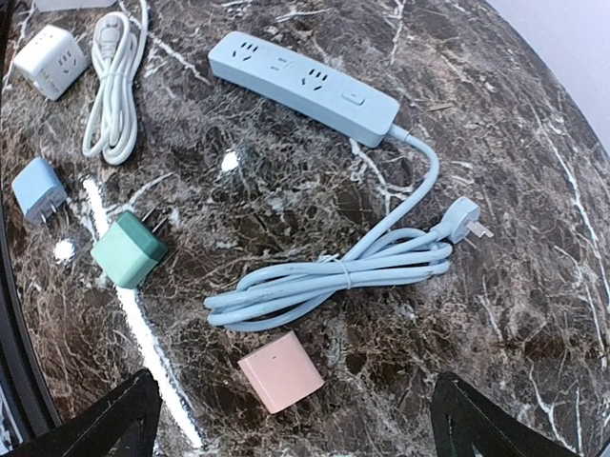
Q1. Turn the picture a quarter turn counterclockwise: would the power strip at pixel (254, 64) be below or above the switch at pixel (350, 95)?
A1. below

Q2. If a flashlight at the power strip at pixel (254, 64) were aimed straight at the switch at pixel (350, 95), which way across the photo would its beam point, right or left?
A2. right

